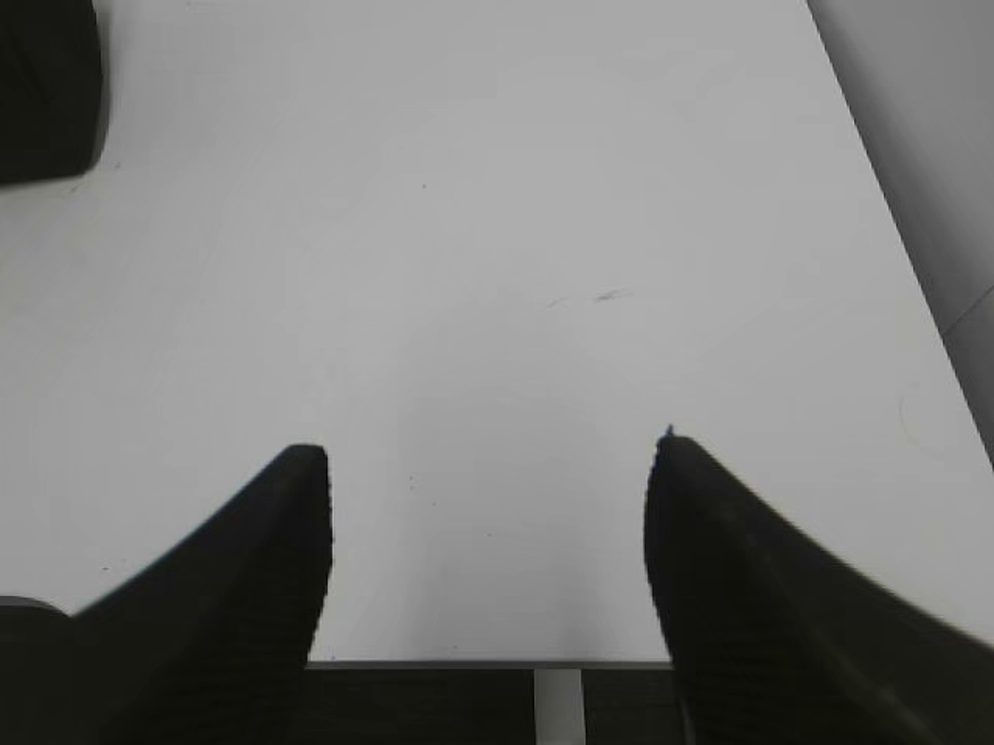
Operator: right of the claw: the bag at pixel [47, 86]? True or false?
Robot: false
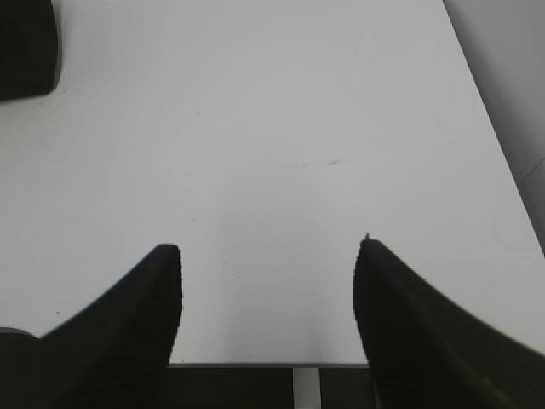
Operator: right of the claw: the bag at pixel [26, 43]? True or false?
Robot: false
